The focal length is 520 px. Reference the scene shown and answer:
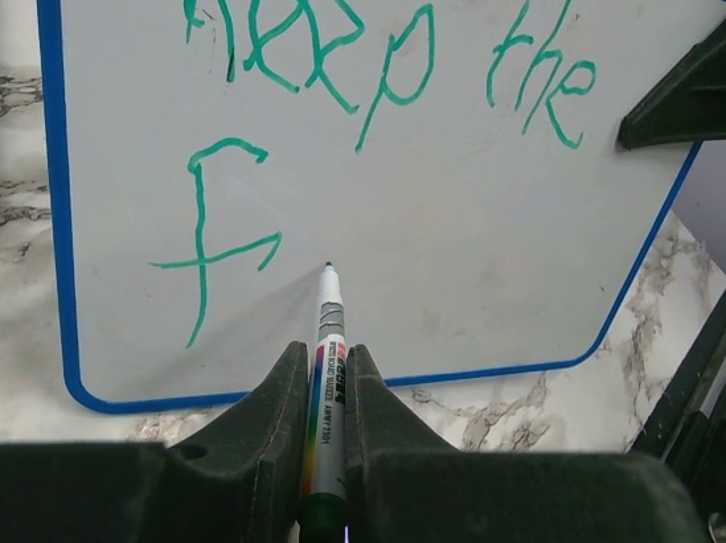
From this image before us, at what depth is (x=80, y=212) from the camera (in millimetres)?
172

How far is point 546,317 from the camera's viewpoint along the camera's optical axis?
11.62 inches

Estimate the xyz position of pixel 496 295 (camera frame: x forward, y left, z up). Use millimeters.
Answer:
(270, -69, -13)

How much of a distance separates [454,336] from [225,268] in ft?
0.42

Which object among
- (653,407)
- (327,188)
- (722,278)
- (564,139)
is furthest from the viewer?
(722,278)

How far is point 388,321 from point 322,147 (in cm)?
9.3

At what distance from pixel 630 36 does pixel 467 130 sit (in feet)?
0.27

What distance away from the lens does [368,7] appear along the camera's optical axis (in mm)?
178

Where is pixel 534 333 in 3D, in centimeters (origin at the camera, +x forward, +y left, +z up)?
(29.8, -9.9, -3.6)

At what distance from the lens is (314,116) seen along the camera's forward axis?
18.9cm

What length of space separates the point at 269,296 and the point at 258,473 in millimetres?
155

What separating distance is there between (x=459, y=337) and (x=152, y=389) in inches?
6.03

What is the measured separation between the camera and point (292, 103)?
0.601 ft

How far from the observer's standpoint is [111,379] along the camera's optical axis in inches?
8.14

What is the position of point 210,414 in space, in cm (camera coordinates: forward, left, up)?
(23.5, 7.0, -6.6)

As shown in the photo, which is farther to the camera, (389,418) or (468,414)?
(468,414)

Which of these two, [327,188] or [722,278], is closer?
[327,188]

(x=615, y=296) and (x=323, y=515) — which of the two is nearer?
(x=323, y=515)

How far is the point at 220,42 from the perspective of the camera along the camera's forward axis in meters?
0.17

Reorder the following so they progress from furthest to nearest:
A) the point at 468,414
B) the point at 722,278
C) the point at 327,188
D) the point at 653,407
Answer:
the point at 722,278 → the point at 653,407 → the point at 468,414 → the point at 327,188

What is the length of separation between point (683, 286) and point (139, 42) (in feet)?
1.83

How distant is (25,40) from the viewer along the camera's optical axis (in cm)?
28.9

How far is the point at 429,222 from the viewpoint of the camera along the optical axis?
0.758 ft
